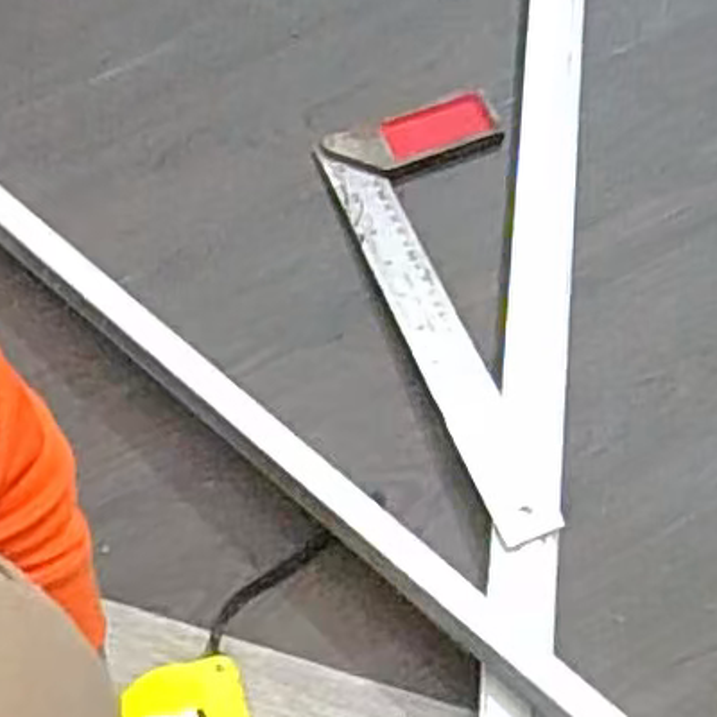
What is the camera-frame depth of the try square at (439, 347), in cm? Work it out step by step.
Opposite edges: (384, 120), (560, 528)
Physical size across the line of sight ≈ 28.0 cm
Size in pixels = √((560 − 384)² + (528 − 120)²) = 444 px
Focal length ≈ 1140 px
Distance from the camera = focal length × physical size / size in pixels = 1140 × 28.0 / 444 = 71.9 cm
